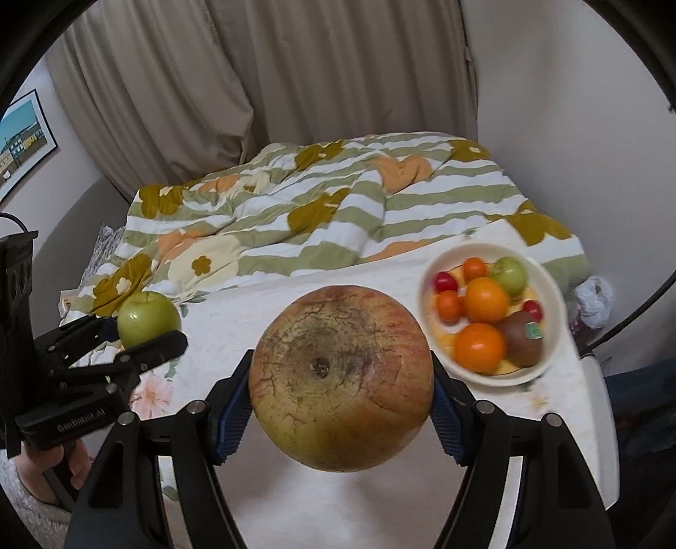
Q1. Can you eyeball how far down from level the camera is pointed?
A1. 48 deg

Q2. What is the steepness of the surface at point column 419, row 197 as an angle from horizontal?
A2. 4 deg

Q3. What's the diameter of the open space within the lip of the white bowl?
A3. 188 millimetres

